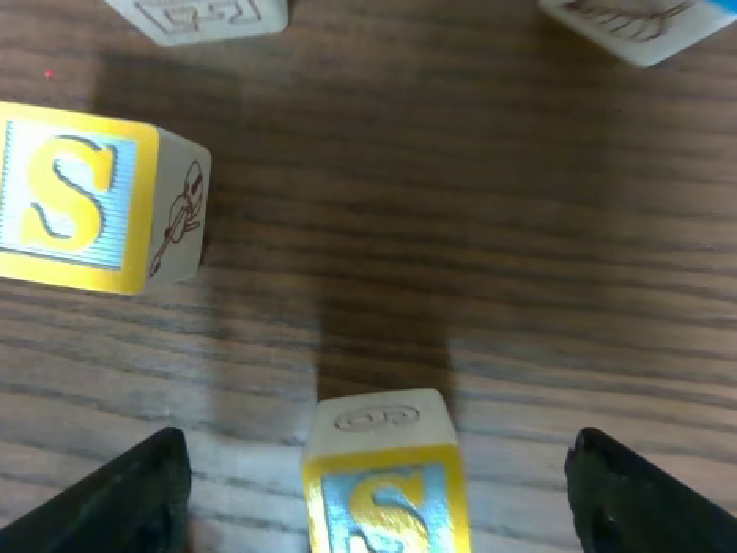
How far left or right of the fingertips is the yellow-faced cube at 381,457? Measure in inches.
Close to 0.1 inches to the right.
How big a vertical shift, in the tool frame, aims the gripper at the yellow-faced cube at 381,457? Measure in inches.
Approximately 0.1 inches up.
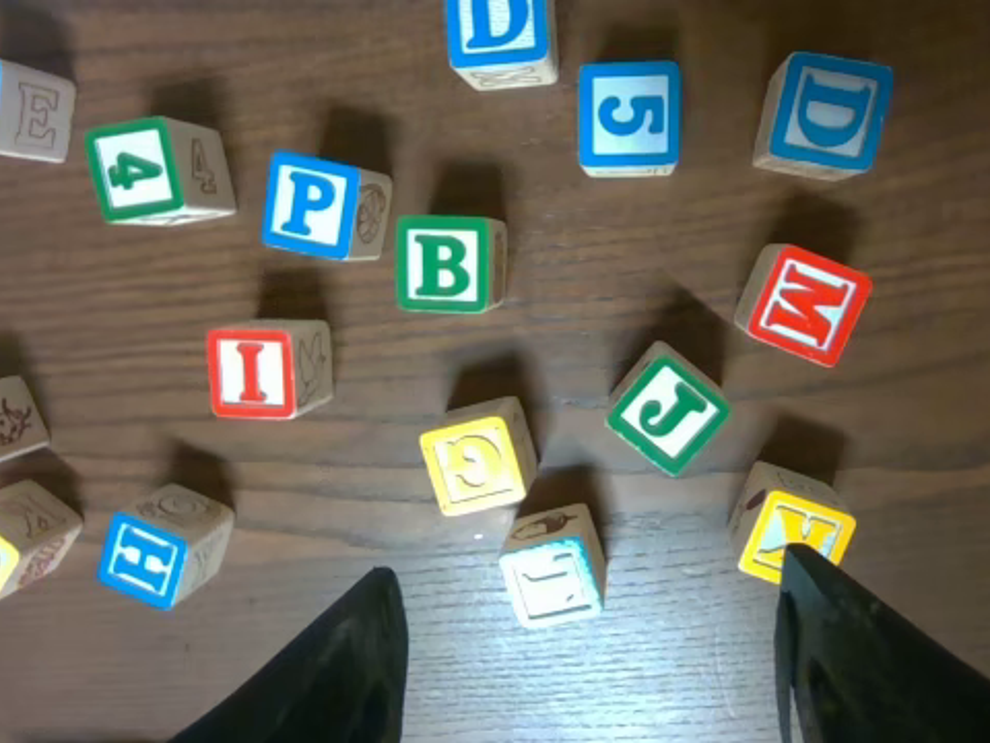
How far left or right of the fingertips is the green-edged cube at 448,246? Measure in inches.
Close to 1.6 inches to the left.
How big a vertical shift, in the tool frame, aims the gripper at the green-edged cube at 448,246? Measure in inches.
Approximately 0.7 inches up.
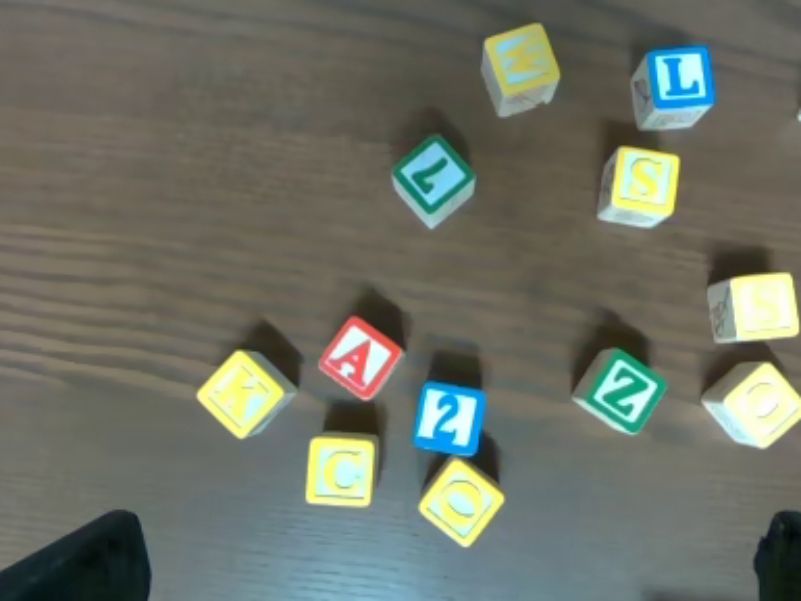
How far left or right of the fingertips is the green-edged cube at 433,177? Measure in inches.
Close to 0.2 inches to the left.
